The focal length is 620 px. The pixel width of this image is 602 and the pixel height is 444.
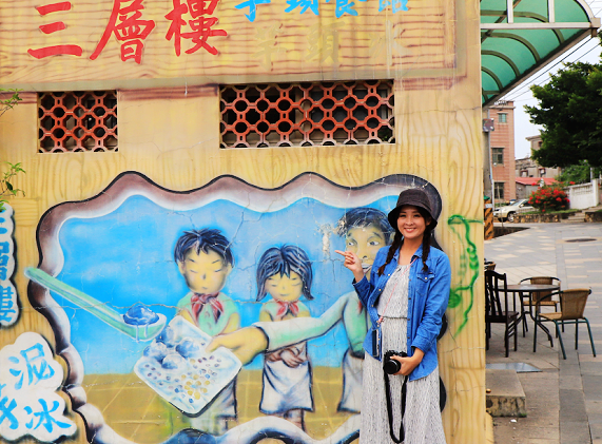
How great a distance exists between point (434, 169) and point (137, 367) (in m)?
2.42

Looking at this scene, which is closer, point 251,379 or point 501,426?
point 251,379

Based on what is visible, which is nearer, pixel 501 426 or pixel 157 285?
pixel 157 285

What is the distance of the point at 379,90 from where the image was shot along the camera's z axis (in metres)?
4.37

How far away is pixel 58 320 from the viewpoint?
4213 millimetres

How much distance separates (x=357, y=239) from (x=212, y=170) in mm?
1090

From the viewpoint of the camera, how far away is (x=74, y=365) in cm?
420

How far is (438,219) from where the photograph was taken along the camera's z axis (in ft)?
13.6

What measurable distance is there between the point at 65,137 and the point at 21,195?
0.52 meters

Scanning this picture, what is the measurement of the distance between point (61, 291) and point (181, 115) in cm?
148

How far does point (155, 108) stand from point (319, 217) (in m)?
1.36

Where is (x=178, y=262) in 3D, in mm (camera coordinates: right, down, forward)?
(-835, 273, 4185)

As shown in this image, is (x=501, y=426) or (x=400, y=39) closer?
(x=400, y=39)

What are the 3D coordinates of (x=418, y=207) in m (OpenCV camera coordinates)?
(0.69, -0.09, 3.76)

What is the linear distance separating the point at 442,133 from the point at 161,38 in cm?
201

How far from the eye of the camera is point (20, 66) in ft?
14.2

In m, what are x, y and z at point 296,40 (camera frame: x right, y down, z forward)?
(-0.03, -1.23, 4.27)

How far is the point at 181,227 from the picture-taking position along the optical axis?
4.20 metres

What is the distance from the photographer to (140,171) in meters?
4.23

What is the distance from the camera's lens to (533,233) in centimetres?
2381

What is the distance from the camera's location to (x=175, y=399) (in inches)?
164
